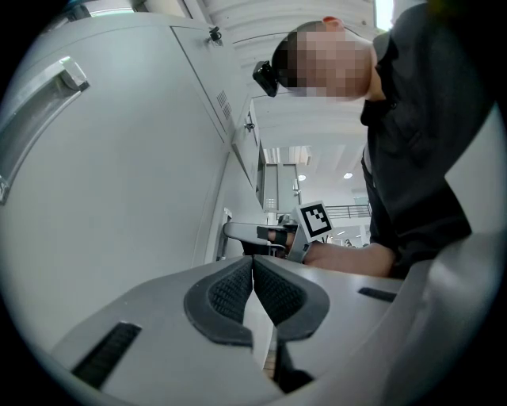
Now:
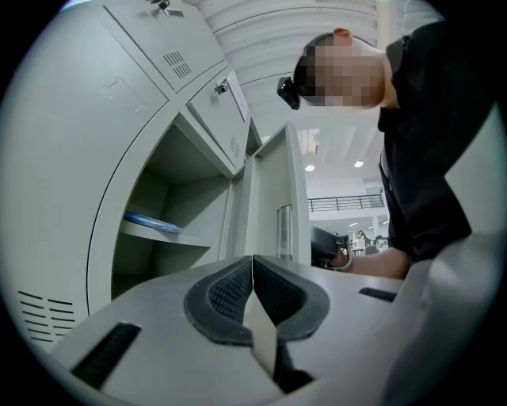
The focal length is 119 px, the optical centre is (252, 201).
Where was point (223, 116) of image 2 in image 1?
[248, 147]
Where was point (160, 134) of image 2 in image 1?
[222, 172]
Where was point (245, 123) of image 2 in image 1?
[257, 146]
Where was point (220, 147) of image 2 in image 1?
[246, 174]
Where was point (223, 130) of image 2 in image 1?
[248, 159]
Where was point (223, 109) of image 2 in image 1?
[248, 140]
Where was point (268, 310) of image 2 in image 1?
on the gripper
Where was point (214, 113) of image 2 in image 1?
[244, 147]
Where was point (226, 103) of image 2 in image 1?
[249, 134]
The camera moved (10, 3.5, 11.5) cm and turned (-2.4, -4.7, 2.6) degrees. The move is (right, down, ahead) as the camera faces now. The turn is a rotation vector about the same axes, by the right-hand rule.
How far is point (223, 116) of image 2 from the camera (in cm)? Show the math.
In image 1: (248, 147)
Lens distortion: too large to triangulate
Depth ≈ 32.5 cm
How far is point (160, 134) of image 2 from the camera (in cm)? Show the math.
In image 1: (222, 172)
Lens distortion: too large to triangulate
Depth ≈ 15.0 cm
